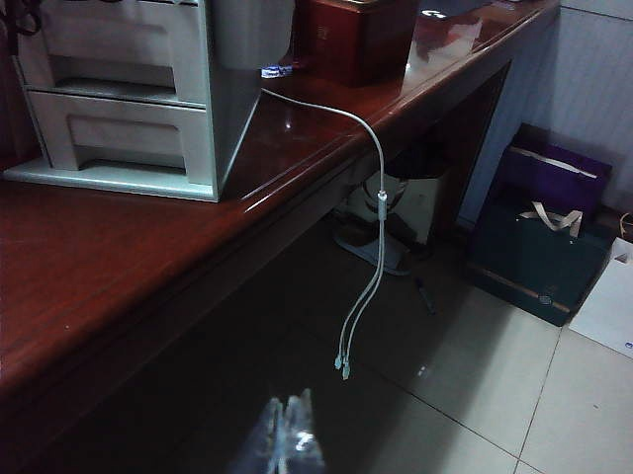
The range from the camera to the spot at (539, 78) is 122.2 cm.
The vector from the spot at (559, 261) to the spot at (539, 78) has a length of 49.8 cm.
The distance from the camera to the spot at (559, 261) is 122.4 cm.
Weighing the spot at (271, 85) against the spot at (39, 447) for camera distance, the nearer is the spot at (39, 447).
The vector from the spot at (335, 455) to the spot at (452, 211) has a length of 87.9 cm.
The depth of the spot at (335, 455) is 94.9 cm.
